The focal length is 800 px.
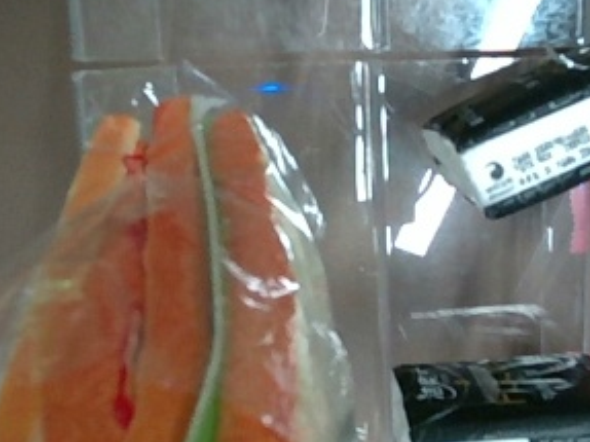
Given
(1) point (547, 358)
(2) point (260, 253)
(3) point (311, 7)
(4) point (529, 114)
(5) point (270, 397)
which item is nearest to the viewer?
(5) point (270, 397)

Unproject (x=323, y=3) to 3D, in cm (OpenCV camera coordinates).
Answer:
(1.2, -9.1, 32.7)

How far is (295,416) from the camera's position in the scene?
0.112 m

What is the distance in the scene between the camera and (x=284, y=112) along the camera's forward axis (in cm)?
34.1

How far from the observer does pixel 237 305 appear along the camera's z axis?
129 mm

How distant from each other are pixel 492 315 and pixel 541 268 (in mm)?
32

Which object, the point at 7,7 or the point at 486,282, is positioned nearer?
the point at 7,7

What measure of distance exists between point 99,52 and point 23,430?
0.811ft

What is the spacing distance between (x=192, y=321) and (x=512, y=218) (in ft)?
0.845

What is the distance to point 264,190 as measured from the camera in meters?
0.162

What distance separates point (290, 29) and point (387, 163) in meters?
0.072

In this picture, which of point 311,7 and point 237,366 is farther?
point 311,7

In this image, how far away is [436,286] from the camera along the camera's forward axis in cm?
36.3

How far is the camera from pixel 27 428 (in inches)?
4.70

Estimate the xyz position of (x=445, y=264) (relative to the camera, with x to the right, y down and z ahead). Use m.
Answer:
(0.069, 0.020, 0.361)

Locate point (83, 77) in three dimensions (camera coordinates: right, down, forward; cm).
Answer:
(-9.1, -6.2, 34.2)

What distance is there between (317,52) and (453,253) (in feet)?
0.360

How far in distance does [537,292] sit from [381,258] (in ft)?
0.249

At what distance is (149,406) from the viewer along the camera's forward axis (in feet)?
0.381

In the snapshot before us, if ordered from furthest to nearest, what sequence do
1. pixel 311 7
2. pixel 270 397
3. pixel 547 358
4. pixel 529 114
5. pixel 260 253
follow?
pixel 311 7 > pixel 547 358 > pixel 529 114 > pixel 260 253 > pixel 270 397

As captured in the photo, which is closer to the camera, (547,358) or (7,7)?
(547,358)

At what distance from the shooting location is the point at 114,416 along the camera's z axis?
118 millimetres

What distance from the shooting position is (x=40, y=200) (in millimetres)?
354
